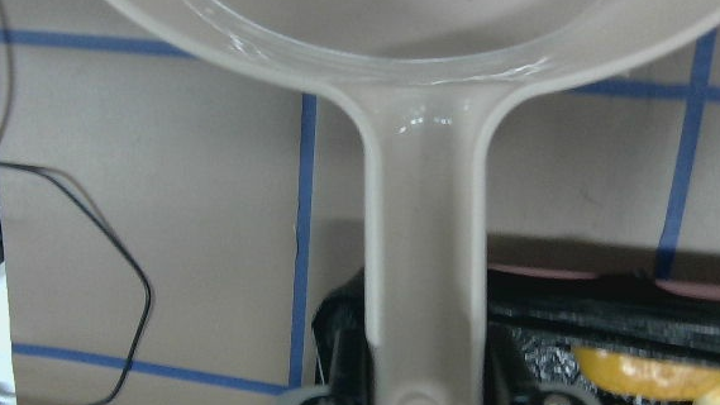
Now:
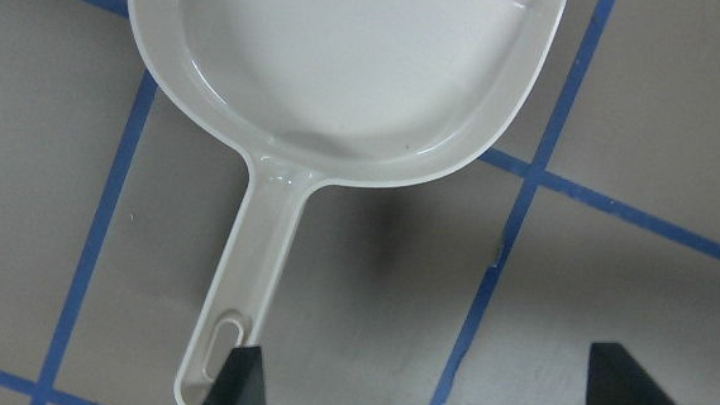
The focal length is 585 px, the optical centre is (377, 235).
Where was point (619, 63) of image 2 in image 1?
out of view
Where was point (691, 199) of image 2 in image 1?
out of view
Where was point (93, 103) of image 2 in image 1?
out of view
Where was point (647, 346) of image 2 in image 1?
out of view
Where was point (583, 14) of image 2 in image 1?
out of view
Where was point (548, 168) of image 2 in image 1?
out of view
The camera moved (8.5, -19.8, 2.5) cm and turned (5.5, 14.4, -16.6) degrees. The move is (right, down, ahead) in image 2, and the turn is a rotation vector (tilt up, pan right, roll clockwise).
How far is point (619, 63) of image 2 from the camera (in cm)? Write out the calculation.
In image 1: out of view, so can't triangulate
Estimated depth ≈ 38.3 cm
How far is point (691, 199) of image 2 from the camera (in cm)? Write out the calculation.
In image 1: out of view, so can't triangulate
Estimated depth ≈ 38.9 cm
